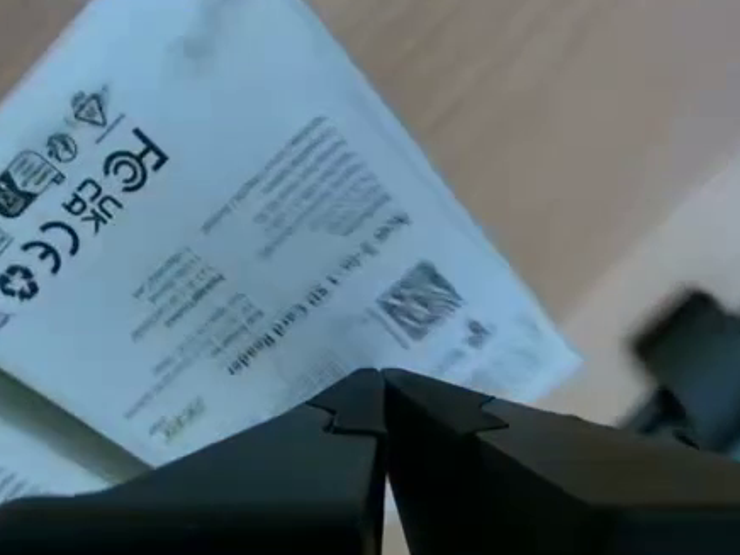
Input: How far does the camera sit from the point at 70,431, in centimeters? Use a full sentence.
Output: The camera sees the point at 70,431 at a depth of 10.9 cm.
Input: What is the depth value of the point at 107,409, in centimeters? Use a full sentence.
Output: The camera is separated from the point at 107,409 by 10.5 cm.
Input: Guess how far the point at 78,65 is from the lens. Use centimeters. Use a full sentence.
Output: The point at 78,65 appears at a camera distance of 8.4 cm.
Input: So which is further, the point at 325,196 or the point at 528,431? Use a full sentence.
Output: Of the point at 325,196 and the point at 528,431, the more distant from the viewpoint is the point at 325,196.
